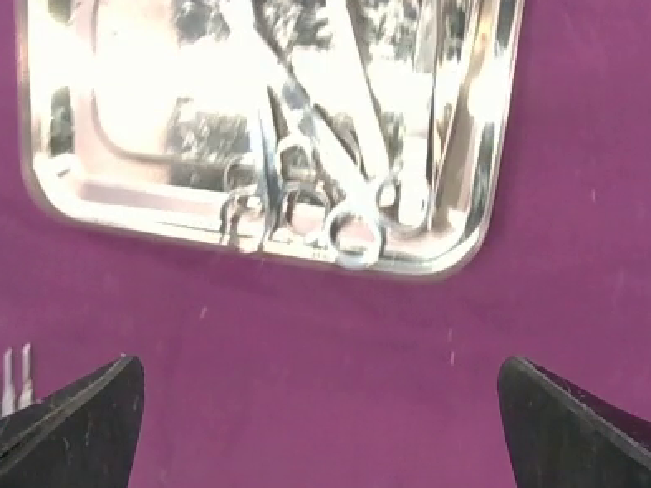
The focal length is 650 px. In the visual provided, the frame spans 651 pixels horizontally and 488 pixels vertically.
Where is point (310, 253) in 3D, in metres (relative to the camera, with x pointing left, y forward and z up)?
(0.007, 0.314, -0.005)

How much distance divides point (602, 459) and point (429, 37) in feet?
0.729

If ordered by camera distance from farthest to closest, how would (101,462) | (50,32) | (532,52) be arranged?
(50,32)
(532,52)
(101,462)

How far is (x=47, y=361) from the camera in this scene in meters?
0.385

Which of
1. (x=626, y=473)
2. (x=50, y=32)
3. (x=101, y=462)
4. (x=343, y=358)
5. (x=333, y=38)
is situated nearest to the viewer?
(x=626, y=473)

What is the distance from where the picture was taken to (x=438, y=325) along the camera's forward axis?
0.988 feet

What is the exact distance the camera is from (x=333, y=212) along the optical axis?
1.003ft

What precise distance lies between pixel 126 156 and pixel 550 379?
27.3 cm

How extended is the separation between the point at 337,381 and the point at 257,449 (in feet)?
0.210

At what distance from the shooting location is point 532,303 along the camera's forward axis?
0.286m

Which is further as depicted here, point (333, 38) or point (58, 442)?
point (333, 38)

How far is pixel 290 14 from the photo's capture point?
301 millimetres

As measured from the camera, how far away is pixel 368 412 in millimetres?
320

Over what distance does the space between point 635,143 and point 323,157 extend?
131mm

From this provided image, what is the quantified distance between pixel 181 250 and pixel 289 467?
128mm

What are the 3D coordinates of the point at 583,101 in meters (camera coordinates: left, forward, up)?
(-0.104, 0.267, 0.057)

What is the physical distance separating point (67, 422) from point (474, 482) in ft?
0.823

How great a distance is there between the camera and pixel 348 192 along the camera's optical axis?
0.991 ft

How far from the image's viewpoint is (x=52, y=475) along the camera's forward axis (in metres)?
0.097

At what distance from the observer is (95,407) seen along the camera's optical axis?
0.115 m

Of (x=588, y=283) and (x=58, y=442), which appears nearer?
(x=58, y=442)

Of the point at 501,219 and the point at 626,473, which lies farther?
the point at 501,219

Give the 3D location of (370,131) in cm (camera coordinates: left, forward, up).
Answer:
(-2.0, 29.5, 5.0)
